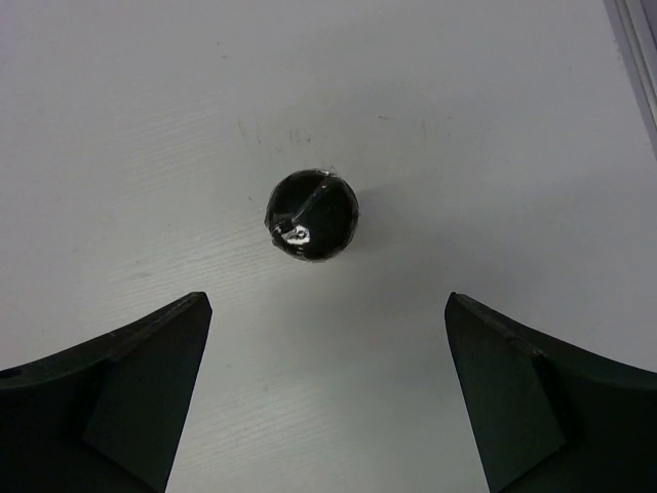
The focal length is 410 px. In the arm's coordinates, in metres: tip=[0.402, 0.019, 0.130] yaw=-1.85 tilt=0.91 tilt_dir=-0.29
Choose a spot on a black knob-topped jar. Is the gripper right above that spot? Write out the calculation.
Black knob-topped jar: at (313, 216)
Going straight down, the gripper lands at: (325, 285)
Offset right in the picture ≈ -0.005 m
Offset up in the picture ≈ 0.034 m
Picture right, in the arm's axes = (cos(yaw), sin(yaw)) = (cos(-1.85), sin(-1.85)) = (-0.276, -0.961)
Picture up, in the arm's axes = (-sin(yaw), cos(yaw)) = (0.961, -0.276)
Move = offset right × picture right + offset up × picture up = -0.005 × (-0.276, -0.961) + 0.034 × (0.961, -0.276) = (0.034, -0.005) m
New position = tip + move = (0.402, 0.019) + (0.034, -0.005) = (0.436, 0.014) m
Length of the move = √(0.034² + (-0.005)²) = 0.034 m
Lined up (within 0.02 m)? 0.034 ≥ 0.02, so no
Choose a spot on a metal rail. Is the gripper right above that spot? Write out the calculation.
Metal rail: at (639, 42)
Going straight down, the gripper lands at: (325, 285)
Offset right in the picture ≈ 0.229 m
Offset up in the picture ≈ 0.173 m
Picture right, in the arm's axes = (cos(yaw), sin(yaw)) = (cos(-1.85), sin(-1.85)) = (-0.276, -0.961)
Picture up, in the arm's axes = (-sin(yaw), cos(yaw)) = (0.961, -0.276)
Move = offset right × picture right + offset up × picture up = 0.229 × (-0.276, -0.961) + 0.173 × (0.961, -0.276) = (0.103, -0.268) m
New position = tip + move = (0.402, 0.019) + (0.103, -0.268) = (0.505, -0.249) m
Length of the move = √(0.103² + (-0.268)²) = 0.287 m
Lined up (within 0.02 m)? 0.287 ≥ 0.02, so no
